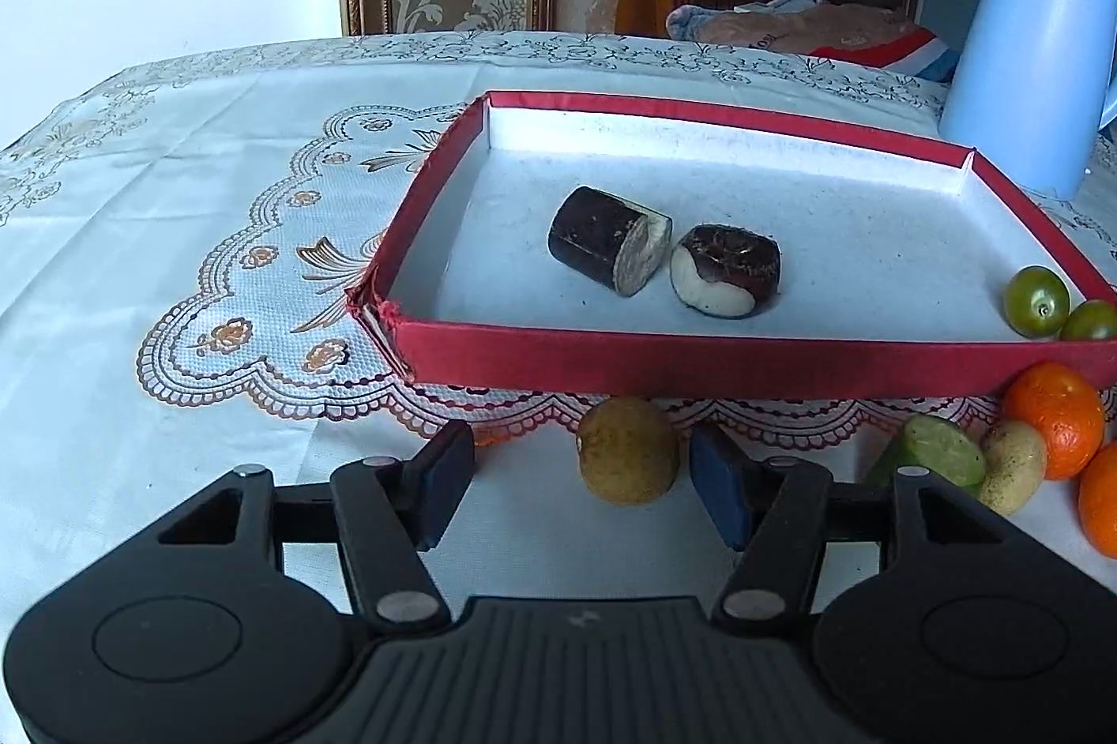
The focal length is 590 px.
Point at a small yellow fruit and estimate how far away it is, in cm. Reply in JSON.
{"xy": [1016, 469], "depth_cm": 14.1}
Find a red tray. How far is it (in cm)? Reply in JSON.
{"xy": [747, 370], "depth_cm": 17.4}
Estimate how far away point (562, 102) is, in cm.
31.5
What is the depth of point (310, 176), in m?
0.30
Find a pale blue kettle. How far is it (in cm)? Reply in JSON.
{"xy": [1047, 58], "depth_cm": 33.2}
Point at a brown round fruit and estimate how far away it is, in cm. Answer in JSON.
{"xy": [629, 449], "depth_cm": 14.9}
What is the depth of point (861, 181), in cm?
32.8
